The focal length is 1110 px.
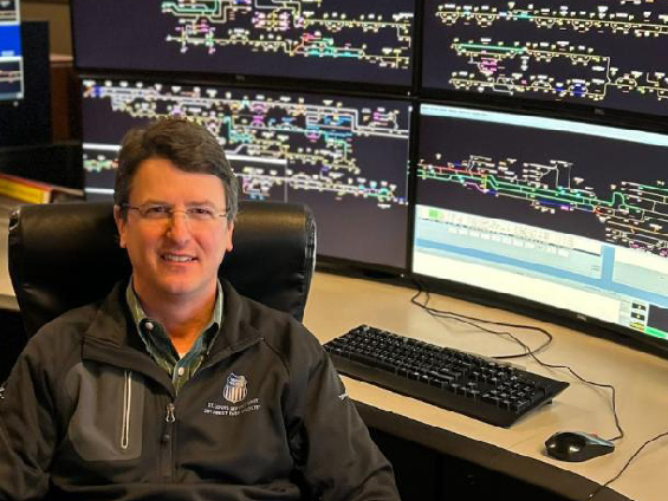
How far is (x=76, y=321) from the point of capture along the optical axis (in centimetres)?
169

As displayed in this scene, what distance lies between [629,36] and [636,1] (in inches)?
2.5

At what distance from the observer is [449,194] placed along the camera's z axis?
239 centimetres

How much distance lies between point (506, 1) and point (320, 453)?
3.41 feet

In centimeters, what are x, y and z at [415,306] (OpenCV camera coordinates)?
(17, 12, 240)

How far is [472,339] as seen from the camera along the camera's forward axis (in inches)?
86.6

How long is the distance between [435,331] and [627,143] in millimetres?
513

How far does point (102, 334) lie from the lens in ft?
5.41

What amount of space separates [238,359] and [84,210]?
357mm

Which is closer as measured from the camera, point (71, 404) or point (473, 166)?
point (71, 404)

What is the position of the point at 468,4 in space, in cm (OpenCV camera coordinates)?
(27, -50, 229)

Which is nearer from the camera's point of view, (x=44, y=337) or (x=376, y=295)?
(x=44, y=337)

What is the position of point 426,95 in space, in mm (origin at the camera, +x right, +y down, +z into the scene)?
(195, -330, 2383)

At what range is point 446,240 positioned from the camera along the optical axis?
242 centimetres

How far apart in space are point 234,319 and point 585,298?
32.5 inches

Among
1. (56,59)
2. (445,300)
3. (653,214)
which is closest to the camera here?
(653,214)

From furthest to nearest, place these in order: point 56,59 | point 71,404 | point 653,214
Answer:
1. point 56,59
2. point 653,214
3. point 71,404

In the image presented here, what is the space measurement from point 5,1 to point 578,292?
1.76 m

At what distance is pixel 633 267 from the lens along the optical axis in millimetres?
2119

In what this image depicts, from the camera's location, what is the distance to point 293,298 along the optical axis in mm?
1846

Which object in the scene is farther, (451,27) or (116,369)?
(451,27)

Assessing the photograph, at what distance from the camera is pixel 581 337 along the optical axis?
88.3 inches

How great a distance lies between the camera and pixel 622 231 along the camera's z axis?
2.12 m
